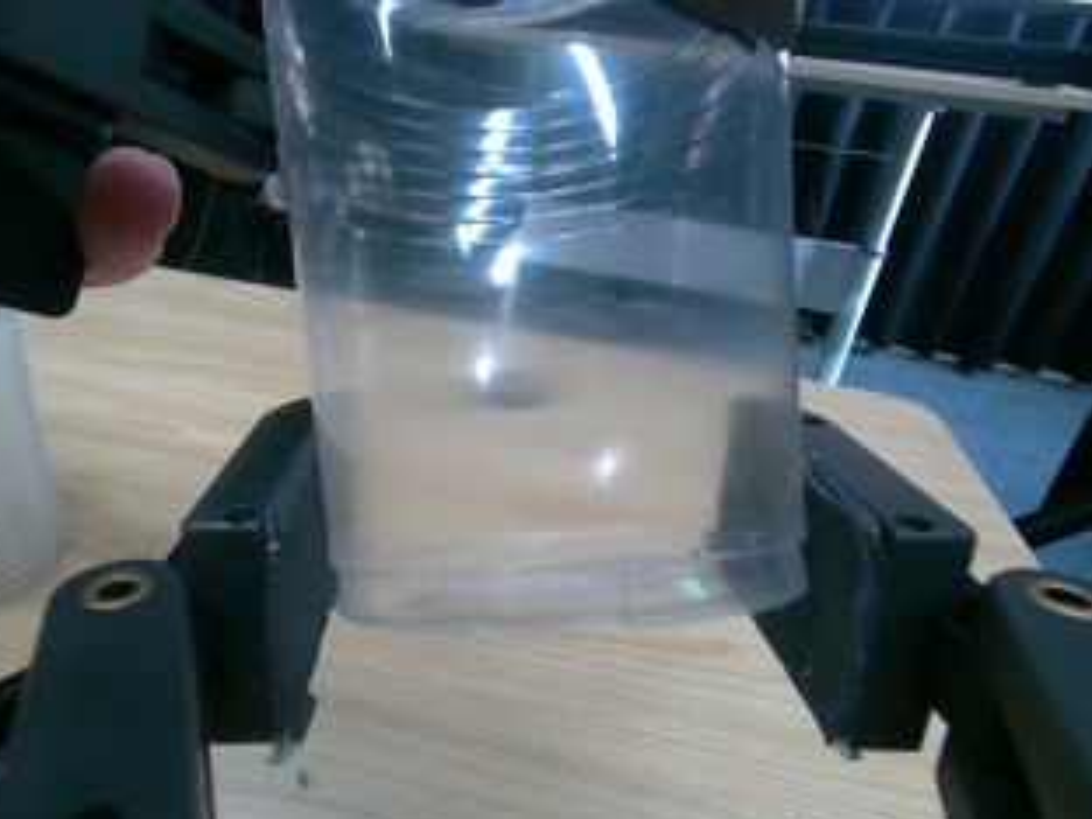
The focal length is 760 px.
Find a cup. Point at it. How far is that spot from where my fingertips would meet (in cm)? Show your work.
Where the fingertips would meet: at (520, 477), depth ~ 11.2 cm
Cup: at (537, 145), depth ~ 7.3 cm
Forward = object depth - fingertip depth = 7.3 - 11.2 = -3.9 cm
Right of the fingertips ~ -0.2 cm
Down from the fingertips ~ -3.5 cm
Distance = sqrt(forward**2 + right**2 + down**2) = sqrt((-3.9)**2 + (-0.2)**2 + (-3.5)**2) = 5.2 cm
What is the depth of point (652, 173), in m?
0.073
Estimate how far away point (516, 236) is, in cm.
7.4
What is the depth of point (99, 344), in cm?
42.8
